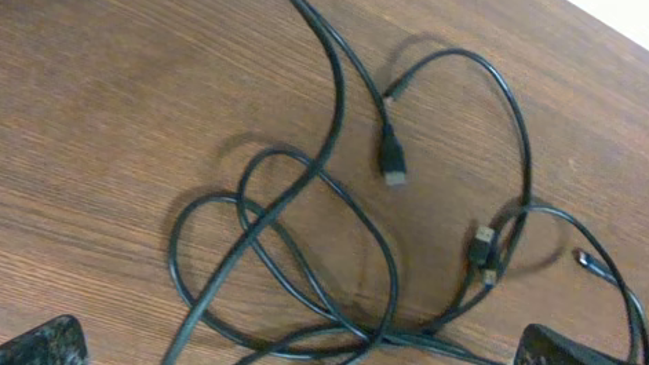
Determine whether the point at (358, 305) is positioned at a distance of less than 20cm from the camera. Return a boolean. -> False
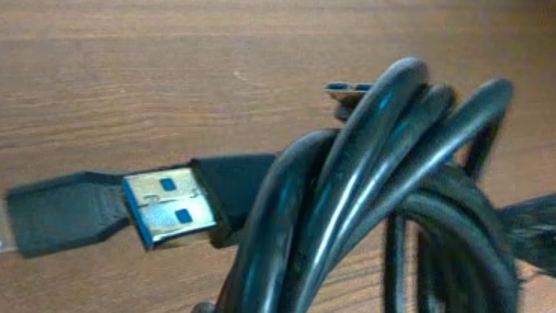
Determine whether the point at (429, 291) is positioned at a distance of less than 8cm from the camera. Return a boolean. -> False
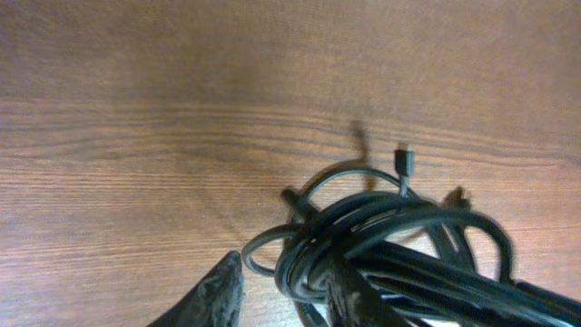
Determine whether the point at (40, 133) is positioned at a distance of less than 30cm from the camera. Return a boolean. -> True
